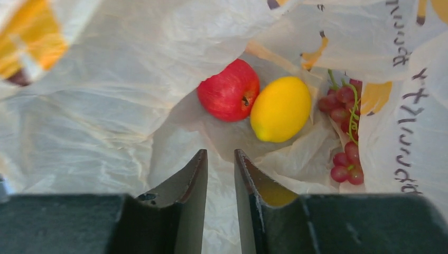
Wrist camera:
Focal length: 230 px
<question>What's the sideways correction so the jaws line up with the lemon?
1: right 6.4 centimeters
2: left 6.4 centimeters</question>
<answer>1</answer>
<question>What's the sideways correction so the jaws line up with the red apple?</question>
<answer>right 0.8 centimeters</answer>
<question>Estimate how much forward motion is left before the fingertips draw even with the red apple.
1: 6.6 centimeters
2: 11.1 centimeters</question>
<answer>2</answer>
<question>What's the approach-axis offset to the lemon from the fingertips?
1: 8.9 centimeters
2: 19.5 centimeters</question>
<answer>1</answer>
